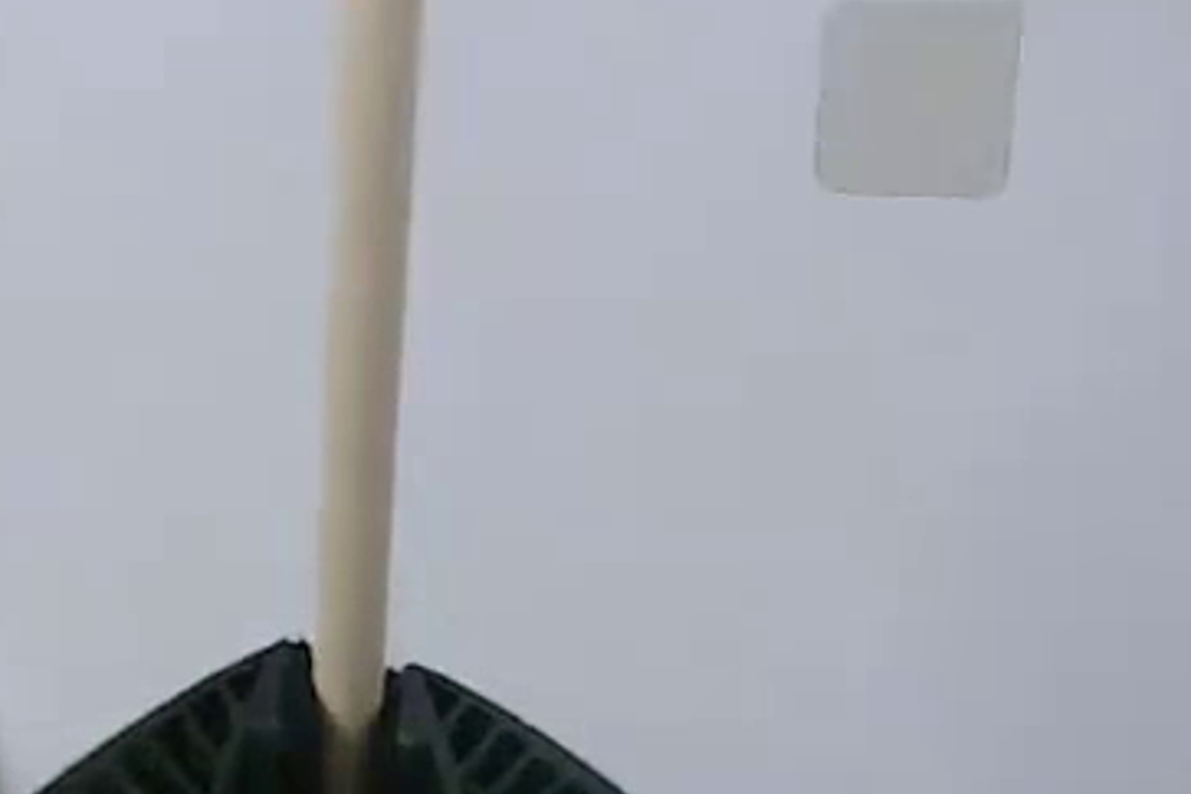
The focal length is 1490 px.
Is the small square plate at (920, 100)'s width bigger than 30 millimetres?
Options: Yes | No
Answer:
Yes
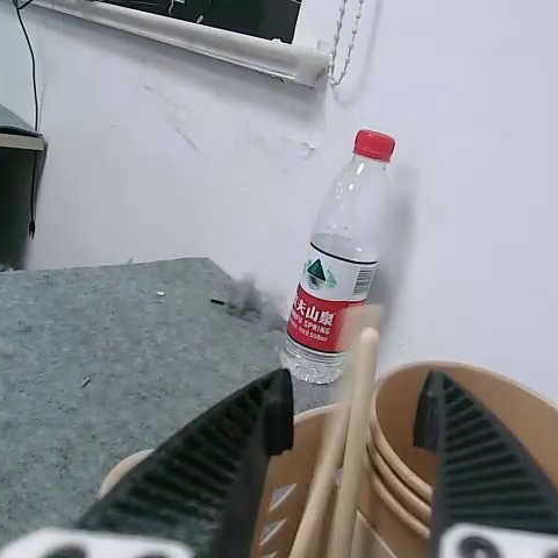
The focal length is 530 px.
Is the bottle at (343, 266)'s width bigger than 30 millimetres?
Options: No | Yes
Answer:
Yes
